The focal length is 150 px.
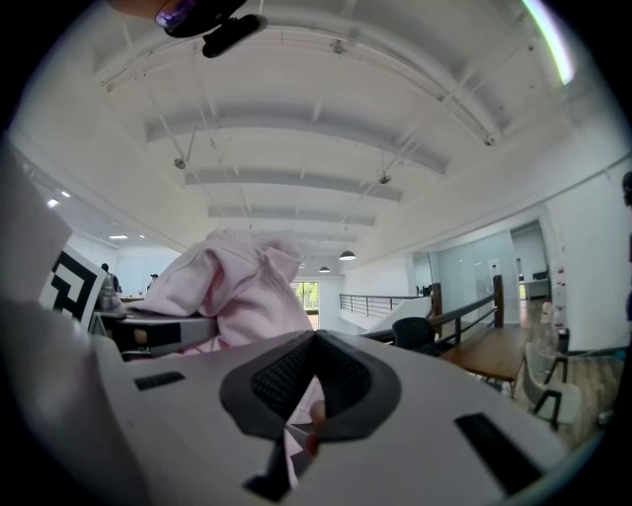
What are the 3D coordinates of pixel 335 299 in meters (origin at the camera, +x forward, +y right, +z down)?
(6.658, 0.809, 2.076)

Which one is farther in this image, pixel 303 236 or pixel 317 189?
pixel 303 236

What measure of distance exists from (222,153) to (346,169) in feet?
8.24

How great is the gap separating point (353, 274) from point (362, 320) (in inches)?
83.85

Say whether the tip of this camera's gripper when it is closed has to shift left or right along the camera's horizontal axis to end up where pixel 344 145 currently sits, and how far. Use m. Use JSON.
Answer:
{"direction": "right", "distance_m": 0.480}

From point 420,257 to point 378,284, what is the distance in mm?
1695

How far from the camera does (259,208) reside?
4.21 m

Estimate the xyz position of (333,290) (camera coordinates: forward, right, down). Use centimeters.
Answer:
(669.1, 71.5, 161.5)

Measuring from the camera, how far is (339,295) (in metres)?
6.73

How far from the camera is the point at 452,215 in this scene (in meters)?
2.38

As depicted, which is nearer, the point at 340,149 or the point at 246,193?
the point at 340,149

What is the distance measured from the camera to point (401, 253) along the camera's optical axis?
387.9 centimetres

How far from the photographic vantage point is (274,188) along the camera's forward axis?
3370mm

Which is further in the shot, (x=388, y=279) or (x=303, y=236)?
(x=303, y=236)

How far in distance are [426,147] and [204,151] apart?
13.514 feet

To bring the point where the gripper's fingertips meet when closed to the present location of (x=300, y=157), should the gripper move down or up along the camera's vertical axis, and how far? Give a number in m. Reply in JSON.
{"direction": "up", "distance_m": 1.942}

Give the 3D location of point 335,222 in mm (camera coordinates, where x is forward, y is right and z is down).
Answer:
(4715, 568, -1032)

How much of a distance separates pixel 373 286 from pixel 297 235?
337.7 centimetres

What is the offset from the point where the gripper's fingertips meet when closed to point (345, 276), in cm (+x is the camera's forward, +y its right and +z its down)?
(686.8, 131.5, 96.7)

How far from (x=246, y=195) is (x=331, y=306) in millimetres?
5596

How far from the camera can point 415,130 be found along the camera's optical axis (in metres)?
1.73

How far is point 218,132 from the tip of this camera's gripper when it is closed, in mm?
2769

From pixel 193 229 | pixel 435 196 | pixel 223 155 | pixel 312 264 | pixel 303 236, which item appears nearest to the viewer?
pixel 223 155

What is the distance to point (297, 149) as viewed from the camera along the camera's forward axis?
7.815ft

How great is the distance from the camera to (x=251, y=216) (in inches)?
164.62

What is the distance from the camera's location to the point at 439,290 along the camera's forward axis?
2705mm

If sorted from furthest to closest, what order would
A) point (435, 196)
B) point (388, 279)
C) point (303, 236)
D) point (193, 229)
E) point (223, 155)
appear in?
point (303, 236) → point (388, 279) → point (193, 229) → point (435, 196) → point (223, 155)
